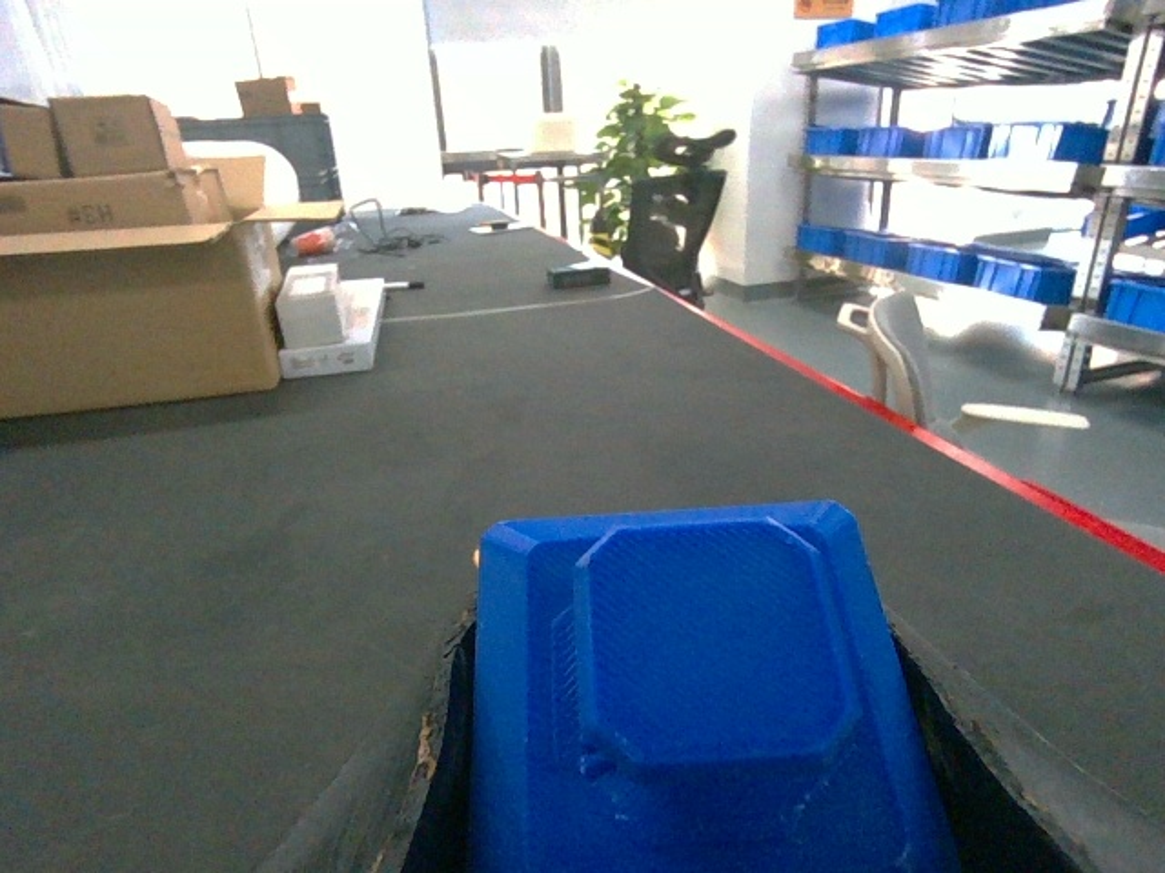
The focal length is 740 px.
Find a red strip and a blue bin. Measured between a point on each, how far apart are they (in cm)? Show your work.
Red strip: at (1049, 501), depth ~ 72.8 cm
Blue bin: at (694, 704), depth ~ 6.8 cm
Offset across the image ~ 43.9 cm
Depth offset = 72.8 - 6.8 = 66.0 cm
Distance = sqrt(offset across the image**2 + depth offset**2) = sqrt(43.9**2 + 66.0**2) = 79.3 cm
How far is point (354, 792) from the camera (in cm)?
6.6
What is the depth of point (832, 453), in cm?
84.2
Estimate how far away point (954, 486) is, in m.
0.75
